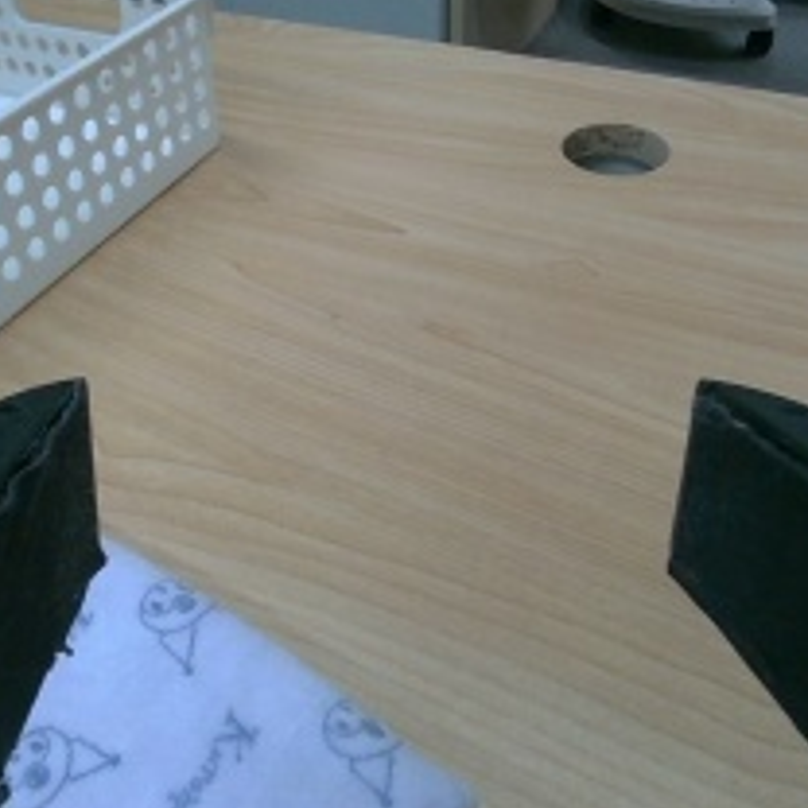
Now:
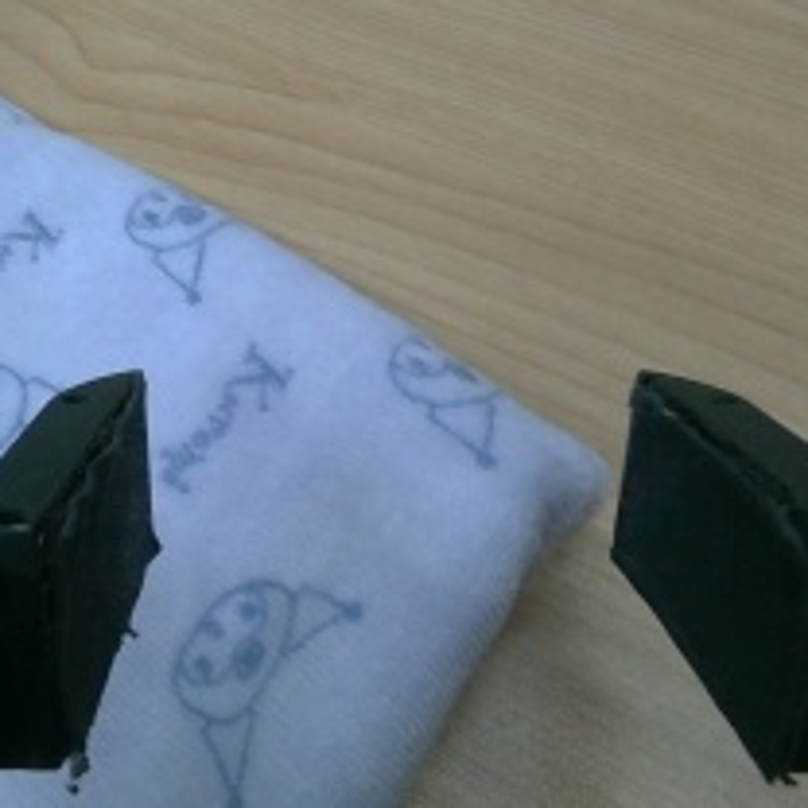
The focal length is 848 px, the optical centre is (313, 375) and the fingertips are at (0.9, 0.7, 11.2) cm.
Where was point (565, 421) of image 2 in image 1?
[456, 748]
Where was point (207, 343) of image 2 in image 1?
[199, 708]
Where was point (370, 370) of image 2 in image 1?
[311, 732]
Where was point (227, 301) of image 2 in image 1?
[211, 674]
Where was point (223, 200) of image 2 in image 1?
[206, 568]
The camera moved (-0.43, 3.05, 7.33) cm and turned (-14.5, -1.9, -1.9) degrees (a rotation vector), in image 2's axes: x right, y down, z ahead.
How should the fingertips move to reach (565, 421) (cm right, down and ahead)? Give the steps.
Match in image 1: (456, 748)
Lens distortion: small
Corrected for the turn = (456, 748) rotated by (14.5, 1.9, 1.9) degrees = (465, 519)
Shift in x = 465 - 565 = -100 px
Pixels from centre = 465 - 313 = 152 px
Depth = (focal length * move right - pixels from centre * move ahead) / shift = (848 * (-0.43) - 152 * 7.33) / (-100) = (-364.64 - 1114.16) / (-100) = -1478.8 / (-100) = 14.8 cm
Right of the camera = (x - centre x) * depth / focal length = (565 - 313) * 14.8 / 848 = 4.4 cm
Down from the camera = (y - centre y) * depth / focal length = (421 - 375) * 14.8 / 848 = 0.8 cm
From the fingertips = (right, down, depth) - fingertips = (4.4, 0.8, 14.8) - (0.9, 0.7, 11.2) = (3.5, 0.1, 3.6) cm
Between the fingers? no
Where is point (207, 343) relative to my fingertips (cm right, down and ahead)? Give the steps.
Match in image 1: (199, 708)
Lens distortion: small
Corrected for the turn = (199, 708) rotated by (14.5, 1.9, 1.9) degrees = (227, 474)
Shift in y = 474 - 343 = 131 px
Pixels from centre = 474 - 375 = 99 px
Depth = (focal length * move down - pixels from centre * move ahead) / shift = (848 * 3.05 - 99 * 7.33) / 131 = (2586.4 - 725.67) / 131 = 1860.73 / 131 = 14.2 cm
Right of the camera = (x - centre x) * depth / focal length = (207 - 313) * 14.2 / 848 = -1.8 cm
Down from the camera = (y - centre y) * depth / focal length = (343 - 375) * 14.2 / 848 = -0.5 cm
From the fingertips = (right, down, depth) - fingertips = (-1.8, -0.5, 14.2) - (0.9, 0.7, 11.2) = (-2.7, -1.2, 3.0) cm
Between the fingers? no
